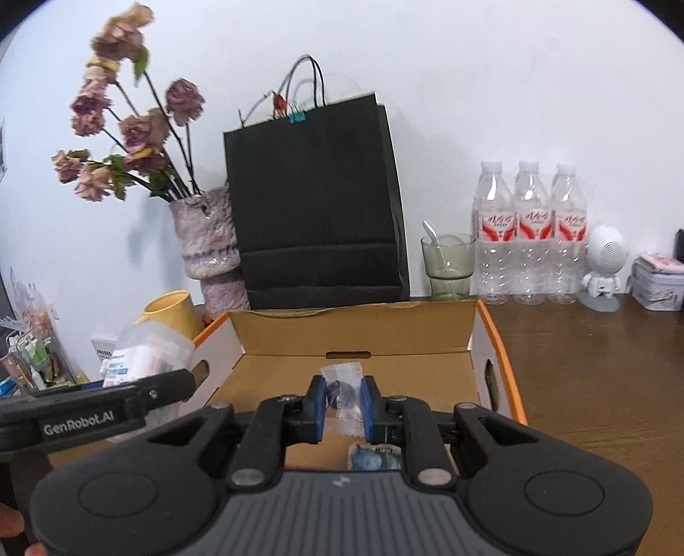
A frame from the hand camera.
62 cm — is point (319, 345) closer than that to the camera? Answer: Yes
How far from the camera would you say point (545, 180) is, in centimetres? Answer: Maybe 40.7 cm.
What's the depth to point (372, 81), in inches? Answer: 16.6 in, roughly.
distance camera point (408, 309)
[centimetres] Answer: Roughly 36.6 cm.
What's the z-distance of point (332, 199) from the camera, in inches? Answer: Point (332, 199) sits about 16.5 in away.
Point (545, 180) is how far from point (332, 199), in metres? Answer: ~0.345 m
